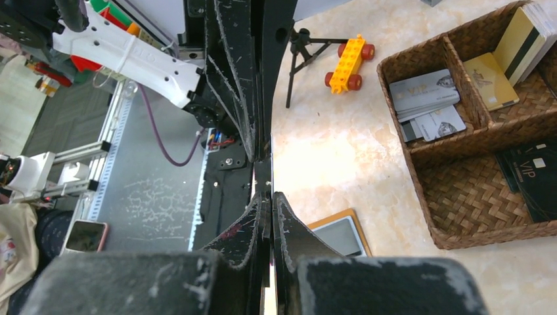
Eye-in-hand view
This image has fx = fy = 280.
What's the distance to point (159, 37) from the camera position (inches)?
29.9 inches.
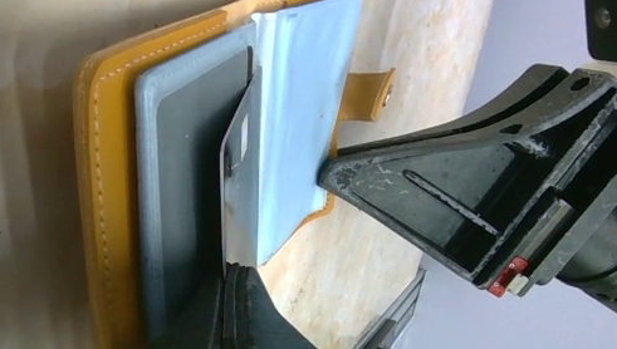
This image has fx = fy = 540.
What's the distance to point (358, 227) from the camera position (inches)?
14.3 inches.
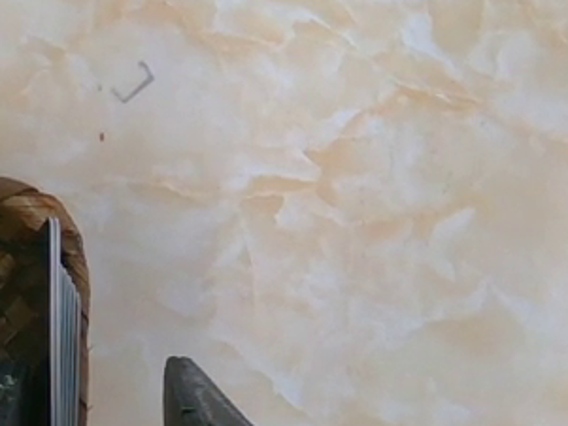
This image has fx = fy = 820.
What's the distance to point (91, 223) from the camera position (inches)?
9.6 inches.
